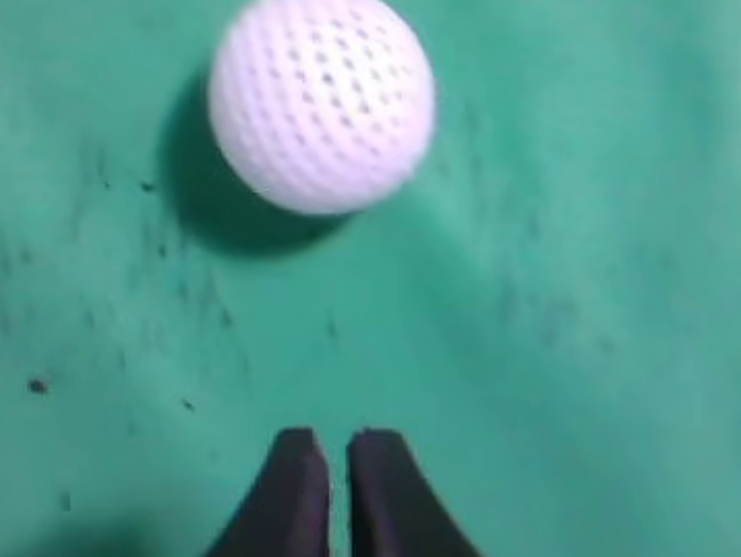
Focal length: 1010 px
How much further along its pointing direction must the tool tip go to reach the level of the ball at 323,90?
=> 6.9cm
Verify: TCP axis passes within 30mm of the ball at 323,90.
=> yes
